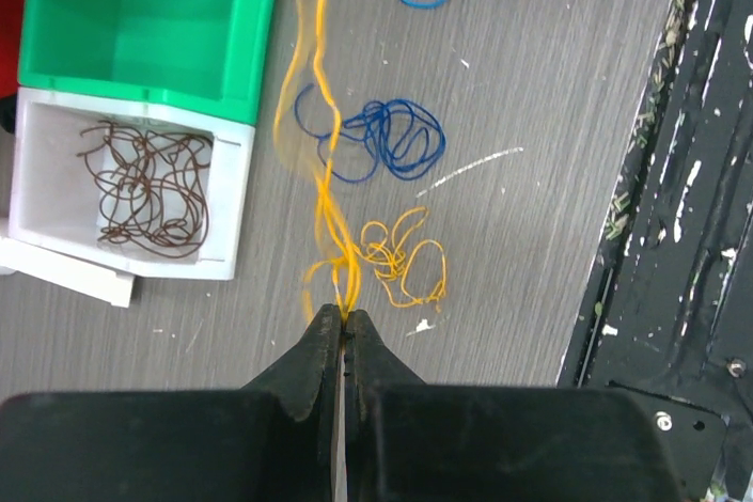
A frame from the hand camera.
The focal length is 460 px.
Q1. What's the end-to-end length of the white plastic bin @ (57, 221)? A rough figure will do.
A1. It measures roughly 19 cm.

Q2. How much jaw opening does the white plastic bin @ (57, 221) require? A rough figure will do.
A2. That'd be about 12 cm.

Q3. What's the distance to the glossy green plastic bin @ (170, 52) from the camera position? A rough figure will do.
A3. I'd estimate 40 cm.

